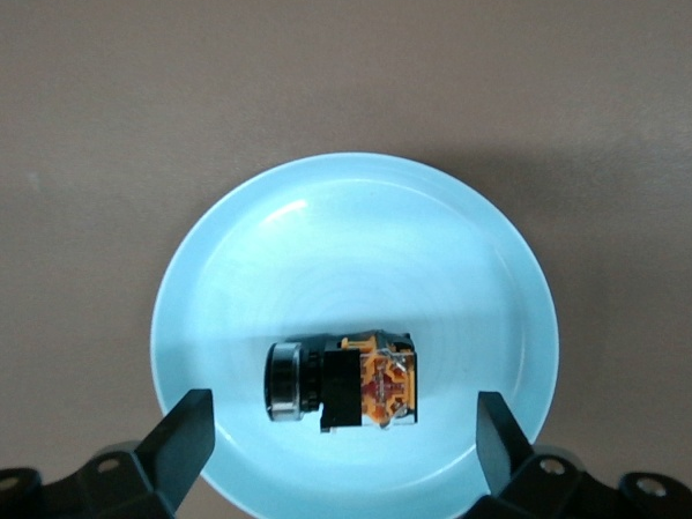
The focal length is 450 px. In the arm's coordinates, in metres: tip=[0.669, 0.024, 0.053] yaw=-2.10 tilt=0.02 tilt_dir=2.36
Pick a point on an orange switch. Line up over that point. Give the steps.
Orange switch: at (341, 384)
Where the gripper would land: (349, 388)
Gap right in the image: about -0.003 m
Gap up in the image: about 0.002 m
Image right, in the arm's axes = (cos(yaw), sin(yaw)) = (cos(-2.10), sin(-2.10)) = (-0.505, -0.863)
Image up, in the arm's axes = (-sin(yaw), cos(yaw)) = (0.863, -0.505)
Move = gap right * image right + gap up * image up = -0.003 * (-0.505, -0.863) + 0.002 * (0.863, -0.505) = (0.003, 0.002) m
New position = tip + move = (0.669, 0.024) + (0.003, 0.002) = (0.672, 0.026) m
Distance to move = sqrt(0.003^2 + 0.002^2) = 0.004 m
Lined up before the move (within 0.02 m)? 0.004 < 0.02, so yes
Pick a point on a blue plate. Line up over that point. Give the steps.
Blue plate: at (347, 243)
Where the gripper would land: (349, 388)
Gap right in the image: about -0.001 m
Gap up in the image: about 0.059 m
Image right, in the arm's axes = (cos(yaw), sin(yaw)) = (cos(-2.10), sin(-2.10)) = (-0.505, -0.863)
Image up, in the arm's axes = (-sin(yaw), cos(yaw)) = (0.863, -0.505)
Move = gap right * image right + gap up * image up = -0.001 * (-0.505, -0.863) + 0.059 * (0.863, -0.505) = (0.051, -0.029) m
New position = tip + move = (0.669, 0.024) + (0.051, -0.029) = (0.720, -0.005) m
Distance to move = sqrt(0.051^2 + (-0.029)^2) = 0.059 m
Lined up before the move (within 0.02 m)? 0.059 >= 0.02, so no
